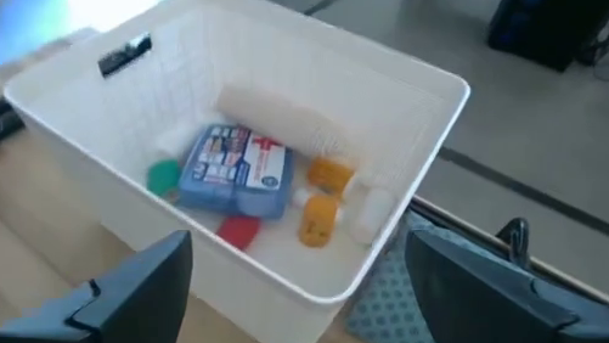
Find the real distance, not the image one, between the spot at pixel [190, 57] and the spot at pixel [601, 217]. -> 197.0cm
Estimate depth: the spot at pixel [197, 76]. -> 57.4cm
From this vantage point, how far off is the spot at pixel [96, 69]? -> 43.1cm
Estimate how far from the lens the spot at pixel [342, 263] is. -> 49.7cm
